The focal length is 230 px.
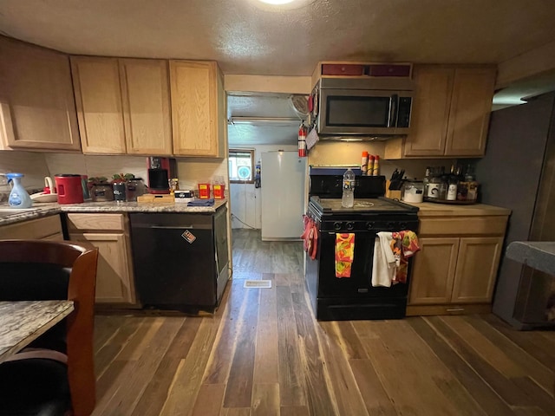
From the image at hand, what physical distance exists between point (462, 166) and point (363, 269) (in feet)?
4.92

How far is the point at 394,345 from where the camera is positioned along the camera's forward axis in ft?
5.41

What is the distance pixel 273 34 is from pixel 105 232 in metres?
1.88

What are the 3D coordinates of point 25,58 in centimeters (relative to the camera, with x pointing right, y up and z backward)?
(-183, 109, -169)

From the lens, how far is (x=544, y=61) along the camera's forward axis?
167 centimetres

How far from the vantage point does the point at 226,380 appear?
136cm

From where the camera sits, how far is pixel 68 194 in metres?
1.87

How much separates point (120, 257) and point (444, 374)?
2.36 m

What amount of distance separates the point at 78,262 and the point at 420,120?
7.99 ft

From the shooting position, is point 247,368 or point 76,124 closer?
point 247,368

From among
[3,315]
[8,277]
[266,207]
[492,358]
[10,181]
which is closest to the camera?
[3,315]

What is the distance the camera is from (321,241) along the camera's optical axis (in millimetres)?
1775

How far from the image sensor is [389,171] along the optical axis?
94.0 inches

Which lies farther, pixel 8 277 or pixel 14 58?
pixel 14 58

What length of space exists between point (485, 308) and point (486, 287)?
0.21 m

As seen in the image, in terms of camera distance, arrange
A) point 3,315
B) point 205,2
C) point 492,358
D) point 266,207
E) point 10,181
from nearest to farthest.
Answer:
point 3,315 → point 205,2 → point 492,358 → point 10,181 → point 266,207

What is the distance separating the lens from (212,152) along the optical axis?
6.70ft

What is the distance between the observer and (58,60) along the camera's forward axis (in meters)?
1.81

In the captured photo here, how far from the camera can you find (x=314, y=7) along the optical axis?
1.26m

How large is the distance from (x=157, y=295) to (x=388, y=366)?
1.75m

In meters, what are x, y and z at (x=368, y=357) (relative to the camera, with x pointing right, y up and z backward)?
(0.61, -0.99, -1.54)

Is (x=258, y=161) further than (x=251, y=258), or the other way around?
(x=258, y=161)

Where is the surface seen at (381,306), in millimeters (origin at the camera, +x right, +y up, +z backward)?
(852, -802, -1896)
